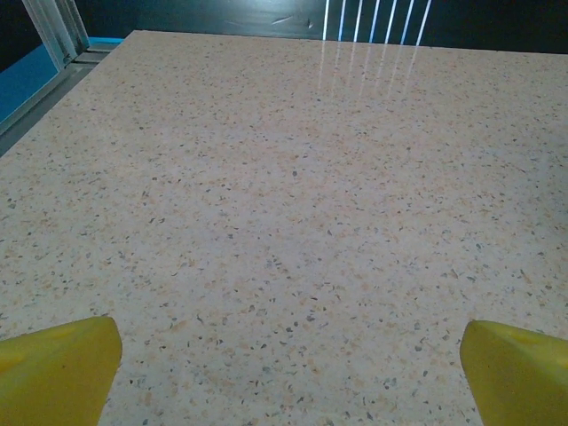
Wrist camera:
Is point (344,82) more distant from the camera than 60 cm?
no
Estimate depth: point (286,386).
15.3 cm
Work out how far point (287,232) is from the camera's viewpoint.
21.3 cm
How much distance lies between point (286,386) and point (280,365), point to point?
1.0 cm
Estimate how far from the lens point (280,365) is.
15.9 cm
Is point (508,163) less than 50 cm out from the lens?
yes
